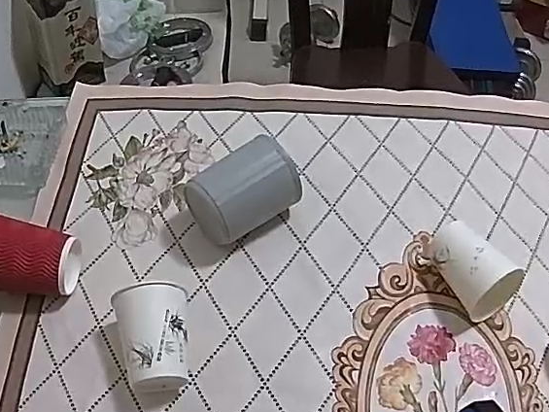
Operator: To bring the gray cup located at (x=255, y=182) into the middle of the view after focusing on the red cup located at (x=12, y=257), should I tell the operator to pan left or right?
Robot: right
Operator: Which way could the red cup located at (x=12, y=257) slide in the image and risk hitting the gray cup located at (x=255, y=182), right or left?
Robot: right
